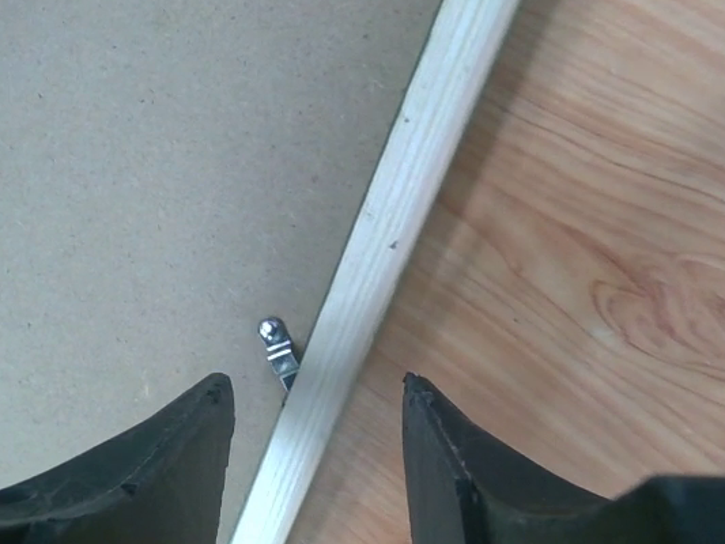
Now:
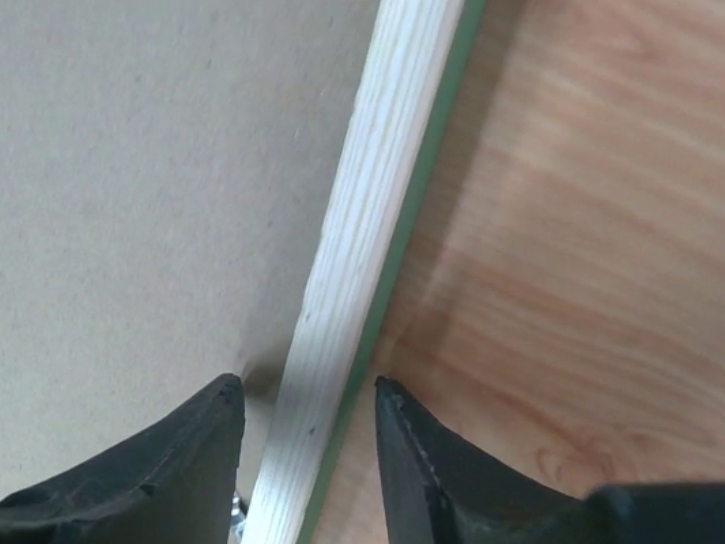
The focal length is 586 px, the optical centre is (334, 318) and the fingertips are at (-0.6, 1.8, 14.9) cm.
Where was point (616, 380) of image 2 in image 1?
[673, 207]
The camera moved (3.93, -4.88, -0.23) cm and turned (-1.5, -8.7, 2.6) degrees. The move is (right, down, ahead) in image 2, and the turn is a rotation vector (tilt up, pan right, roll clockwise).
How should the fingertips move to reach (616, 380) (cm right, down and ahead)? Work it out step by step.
In image 1: (673, 207)
Lens distortion: small
With the camera's turn undone = (673, 207) rotated by (1.5, 8.7, -2.6) degrees = (800, 159)
Shift in y = 159 - 380 = -221 px
Pixels from centre = 159 - 318 = -159 px
Depth = (focal length * move down - pixels from centre * move ahead) / shift = (586 * (-4.88) - (-159) * (-0.23)) / (-221) = (-2859.68 - 36.57) / (-221) = -2896.25 / (-221) = 13.1 cm
Right of the camera = (x - centre x) * depth / focal length = (616 - 334) * 13.1 / 586 = 6.3 cm
Down from the camera = (y - centre y) * depth / focal length = (380 - 318) * 13.1 / 586 = 1.4 cm
Offset = (right, down, depth) - fingertips = (6.3, 1.4, 13.1) - (-0.6, 1.8, 14.9) = (6.9, -0.4, -1.8) cm
Between the fingers? no
